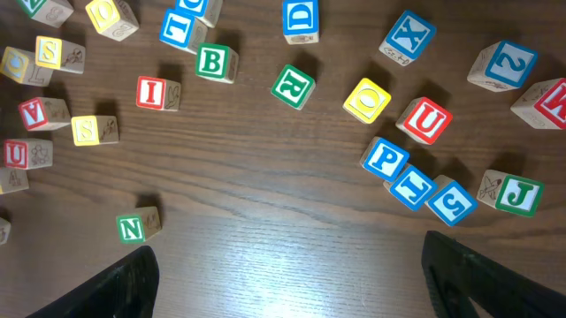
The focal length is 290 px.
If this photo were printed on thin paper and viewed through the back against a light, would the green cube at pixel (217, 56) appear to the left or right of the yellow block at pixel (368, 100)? Right
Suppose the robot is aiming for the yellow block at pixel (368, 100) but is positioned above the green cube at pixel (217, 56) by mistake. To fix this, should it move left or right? Right
